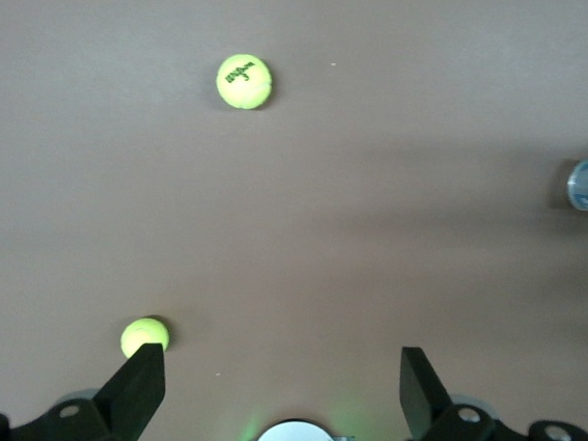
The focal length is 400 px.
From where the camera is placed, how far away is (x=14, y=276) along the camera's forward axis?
639 millimetres

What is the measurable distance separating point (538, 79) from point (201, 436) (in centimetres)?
79.9

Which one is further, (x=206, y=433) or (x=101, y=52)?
(x=206, y=433)

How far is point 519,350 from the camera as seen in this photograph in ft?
2.218

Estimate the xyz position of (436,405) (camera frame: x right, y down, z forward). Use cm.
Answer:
(4.1, 5.3, 11.3)

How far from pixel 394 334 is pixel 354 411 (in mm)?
166

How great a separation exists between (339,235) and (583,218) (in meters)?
0.386

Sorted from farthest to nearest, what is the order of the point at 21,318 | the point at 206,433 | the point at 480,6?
the point at 206,433 → the point at 21,318 → the point at 480,6

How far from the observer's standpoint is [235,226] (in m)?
0.616

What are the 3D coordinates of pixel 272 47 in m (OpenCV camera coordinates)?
(-0.030, -0.236, 0.545)

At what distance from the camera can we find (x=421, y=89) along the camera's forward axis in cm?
55.9

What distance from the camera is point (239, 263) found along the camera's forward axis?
63.2cm

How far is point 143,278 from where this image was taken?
0.640 meters

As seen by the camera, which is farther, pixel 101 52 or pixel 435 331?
pixel 435 331

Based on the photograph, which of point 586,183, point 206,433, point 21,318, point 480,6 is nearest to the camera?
point 480,6

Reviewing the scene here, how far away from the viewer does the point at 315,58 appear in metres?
0.548

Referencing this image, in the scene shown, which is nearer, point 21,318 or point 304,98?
point 304,98

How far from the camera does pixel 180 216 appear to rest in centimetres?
61.2

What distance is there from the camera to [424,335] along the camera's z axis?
0.668m

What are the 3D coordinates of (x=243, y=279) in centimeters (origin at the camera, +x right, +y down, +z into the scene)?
(-8.0, 9.3, 64.0)

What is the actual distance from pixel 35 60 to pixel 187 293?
390mm

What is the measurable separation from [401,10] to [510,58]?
0.168 metres

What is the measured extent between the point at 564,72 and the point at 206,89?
19.92 inches
